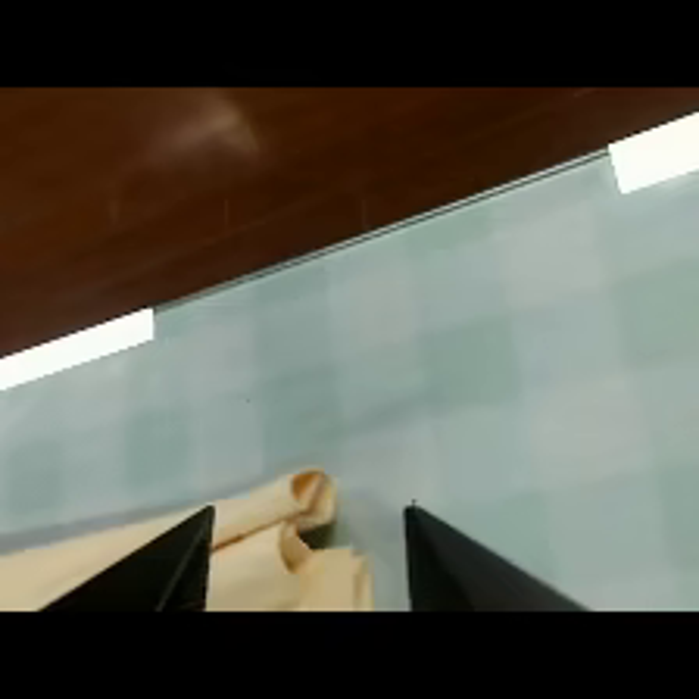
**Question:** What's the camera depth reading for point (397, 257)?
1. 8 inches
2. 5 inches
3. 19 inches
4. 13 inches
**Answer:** 4.

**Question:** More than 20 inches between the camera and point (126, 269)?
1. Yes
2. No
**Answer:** 2.

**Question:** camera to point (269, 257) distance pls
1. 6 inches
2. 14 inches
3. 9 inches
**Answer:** 2.

